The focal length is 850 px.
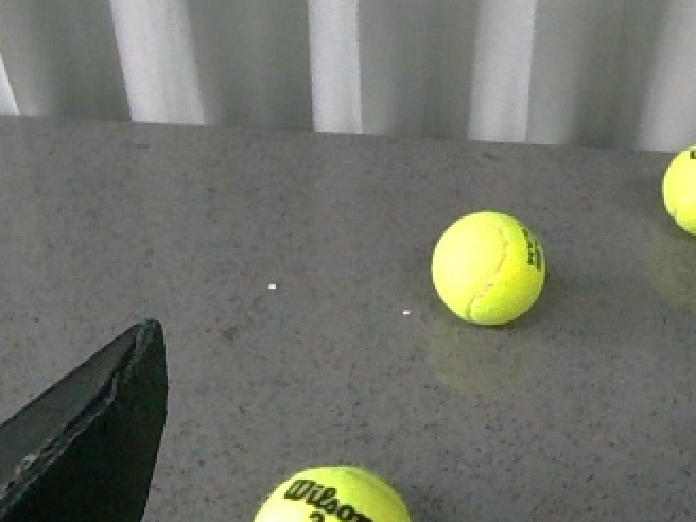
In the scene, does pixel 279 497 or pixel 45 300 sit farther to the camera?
pixel 45 300

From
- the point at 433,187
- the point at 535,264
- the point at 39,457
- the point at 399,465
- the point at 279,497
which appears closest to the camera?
the point at 39,457

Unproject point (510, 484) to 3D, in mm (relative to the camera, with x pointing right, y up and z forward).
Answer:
(79, -108, 417)

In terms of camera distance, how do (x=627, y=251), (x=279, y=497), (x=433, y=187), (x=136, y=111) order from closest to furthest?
1. (x=279, y=497)
2. (x=627, y=251)
3. (x=433, y=187)
4. (x=136, y=111)

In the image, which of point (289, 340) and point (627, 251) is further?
point (627, 251)

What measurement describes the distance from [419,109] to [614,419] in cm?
33.9

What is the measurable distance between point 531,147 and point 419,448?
33.5cm

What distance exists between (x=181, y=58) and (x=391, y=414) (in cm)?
36.4

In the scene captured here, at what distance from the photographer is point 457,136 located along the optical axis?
707mm

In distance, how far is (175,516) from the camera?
15.97 inches

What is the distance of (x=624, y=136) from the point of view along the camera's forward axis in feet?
2.271

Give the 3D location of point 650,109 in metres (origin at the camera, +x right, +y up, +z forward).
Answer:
(0.247, 0.124, 0.666)

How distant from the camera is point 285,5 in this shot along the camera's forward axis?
0.652 metres

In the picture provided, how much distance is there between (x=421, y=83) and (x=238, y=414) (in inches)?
13.50

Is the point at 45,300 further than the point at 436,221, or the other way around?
the point at 436,221

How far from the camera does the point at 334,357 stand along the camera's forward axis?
0.488 m

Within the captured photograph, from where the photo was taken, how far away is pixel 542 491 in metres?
0.413

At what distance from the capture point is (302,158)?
2.196 feet

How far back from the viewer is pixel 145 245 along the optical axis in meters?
0.577

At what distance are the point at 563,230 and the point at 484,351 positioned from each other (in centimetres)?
14.4

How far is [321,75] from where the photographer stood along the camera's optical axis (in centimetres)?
67.6

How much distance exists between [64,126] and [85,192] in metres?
0.109

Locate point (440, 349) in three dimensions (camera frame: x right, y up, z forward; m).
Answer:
(0.054, -0.050, 0.494)
